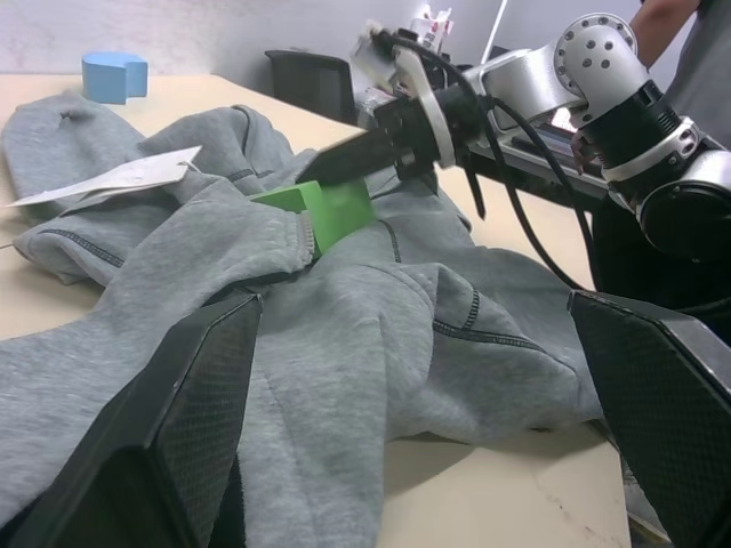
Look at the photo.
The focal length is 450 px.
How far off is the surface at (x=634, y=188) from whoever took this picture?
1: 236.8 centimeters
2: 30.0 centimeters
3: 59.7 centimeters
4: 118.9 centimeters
2
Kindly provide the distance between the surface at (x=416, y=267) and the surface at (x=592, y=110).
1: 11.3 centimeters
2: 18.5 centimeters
2
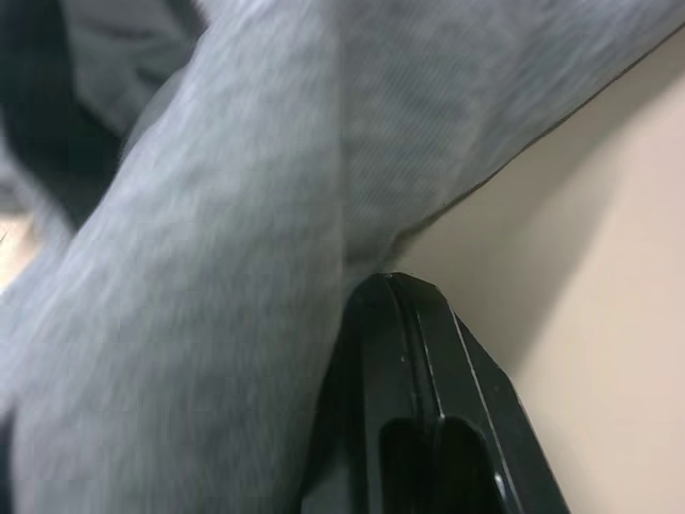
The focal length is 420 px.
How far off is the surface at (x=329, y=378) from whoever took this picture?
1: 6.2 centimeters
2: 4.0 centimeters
1
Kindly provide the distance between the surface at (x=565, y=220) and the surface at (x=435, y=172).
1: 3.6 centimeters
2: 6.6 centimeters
1
